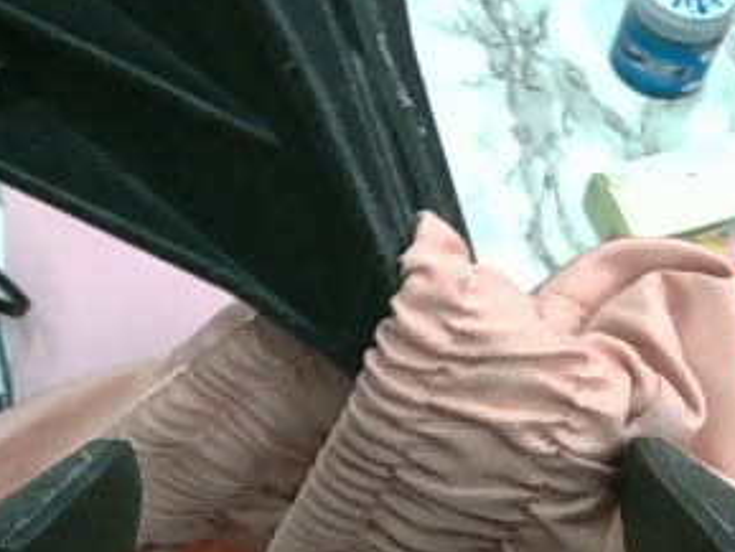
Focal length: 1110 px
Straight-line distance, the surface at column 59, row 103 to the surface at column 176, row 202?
0.023 m.
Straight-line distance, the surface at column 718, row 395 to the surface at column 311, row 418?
0.059 m.
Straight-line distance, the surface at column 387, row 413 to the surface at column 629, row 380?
0.032 m.
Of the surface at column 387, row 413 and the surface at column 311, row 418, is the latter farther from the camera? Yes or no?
Yes.
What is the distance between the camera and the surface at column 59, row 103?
0.159 m.
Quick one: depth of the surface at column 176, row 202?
0.155 m.
